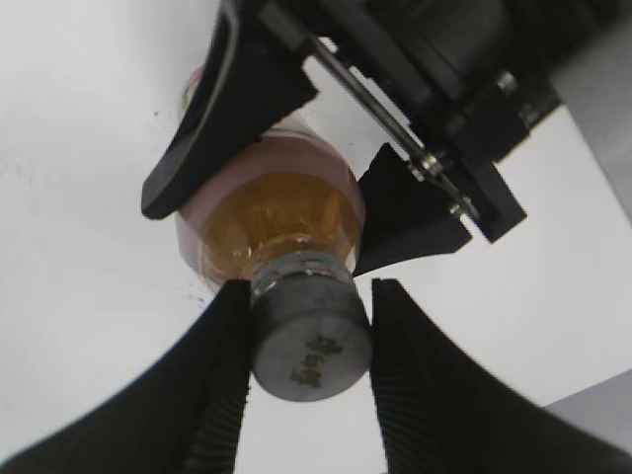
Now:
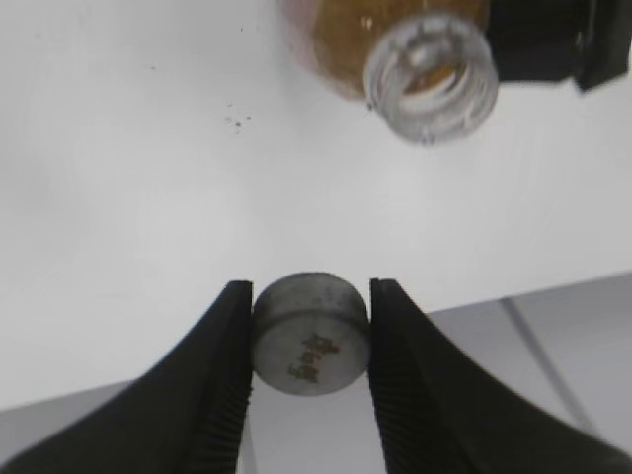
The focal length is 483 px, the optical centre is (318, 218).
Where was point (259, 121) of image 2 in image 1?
hidden
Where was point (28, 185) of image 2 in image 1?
[6, 407]
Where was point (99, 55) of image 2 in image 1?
[53, 271]
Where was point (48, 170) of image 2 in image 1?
[24, 387]
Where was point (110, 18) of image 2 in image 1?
[57, 236]
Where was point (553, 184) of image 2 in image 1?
[530, 271]
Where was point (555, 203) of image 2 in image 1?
[540, 288]
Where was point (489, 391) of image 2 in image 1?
on the gripper
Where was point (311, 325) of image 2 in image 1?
moved
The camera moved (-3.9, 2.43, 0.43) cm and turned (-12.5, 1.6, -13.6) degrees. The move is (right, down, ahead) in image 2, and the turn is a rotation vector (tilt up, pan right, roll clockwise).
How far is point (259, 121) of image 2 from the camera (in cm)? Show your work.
In image 1: hidden, so can't triangulate
Depth: about 34.5 cm
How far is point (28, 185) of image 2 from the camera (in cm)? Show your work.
In image 1: (6, 407)
Lens distortion: small
With the camera's turn undone = (6, 407) rotated by (12.5, -1.6, 13.6) degrees = (-22, 220)
Parallax in x = -22 - 28 = -50 px
Pixels from centre = -22 - 318 = -340 px
Depth = (focal length * move right - pixels from centre * move ahead) / parallax = (483 * (-3.9) - (-340) * 0.43) / (-50) = (-1883.7 - (-146.2)) / (-50) = -1737.5 / (-50) = 34.8 cm
